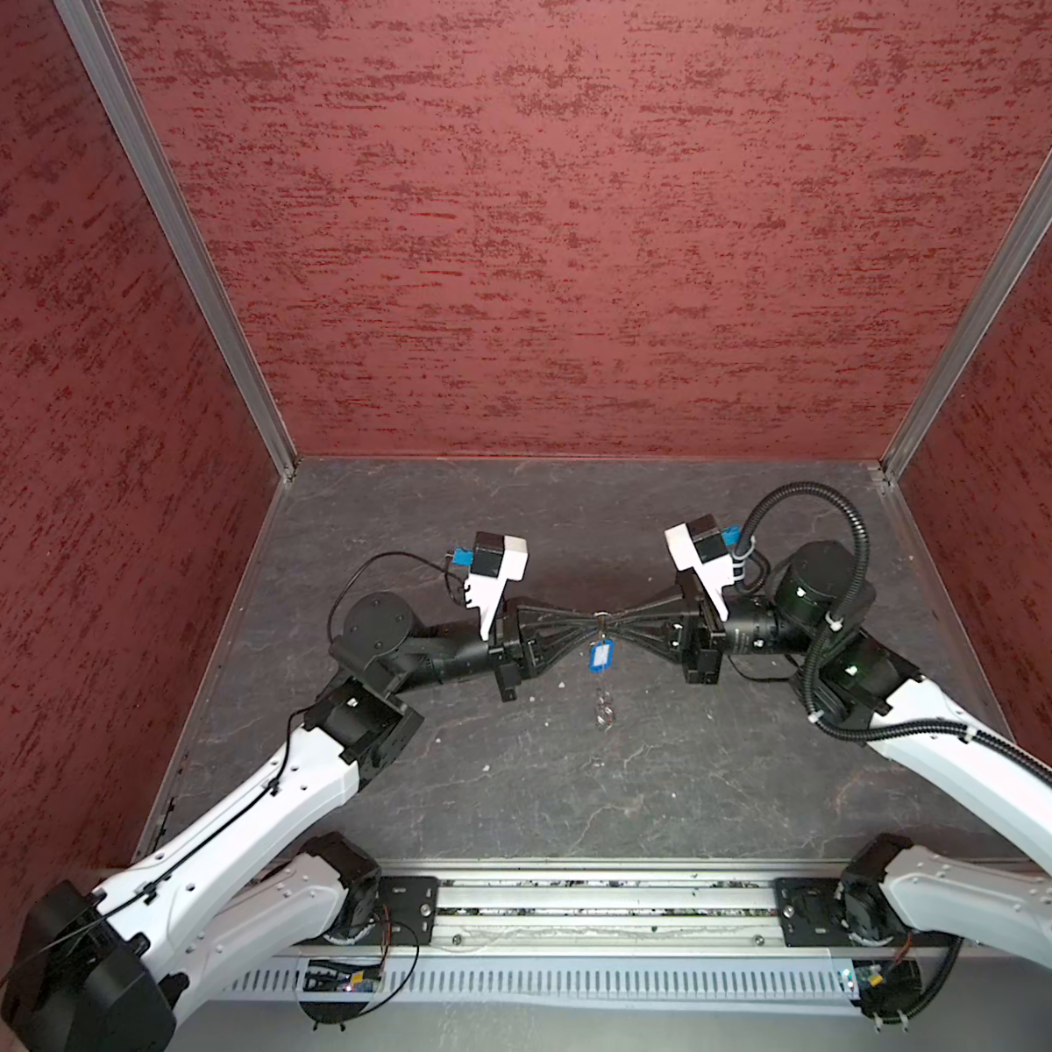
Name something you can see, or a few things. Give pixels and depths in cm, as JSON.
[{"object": "aluminium mounting rail", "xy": [490, 909], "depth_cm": 77.1}, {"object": "white slotted cable duct", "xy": [422, 984], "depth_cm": 71.5}]
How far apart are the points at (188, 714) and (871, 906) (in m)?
0.942
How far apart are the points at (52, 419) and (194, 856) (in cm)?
52.6
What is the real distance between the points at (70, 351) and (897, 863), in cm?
105.9
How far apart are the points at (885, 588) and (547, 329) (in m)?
0.710
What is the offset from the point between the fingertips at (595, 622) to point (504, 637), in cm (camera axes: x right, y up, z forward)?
-8.3, -0.5, -5.1
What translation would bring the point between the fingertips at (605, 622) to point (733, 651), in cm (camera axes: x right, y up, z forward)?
11.9, -2.5, -1.5
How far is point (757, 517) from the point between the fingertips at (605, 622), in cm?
17.9
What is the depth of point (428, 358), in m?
1.089
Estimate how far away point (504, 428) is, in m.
1.215
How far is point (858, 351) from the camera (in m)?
1.077
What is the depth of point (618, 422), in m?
1.200
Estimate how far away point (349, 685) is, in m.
0.584
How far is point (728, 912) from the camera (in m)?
0.771
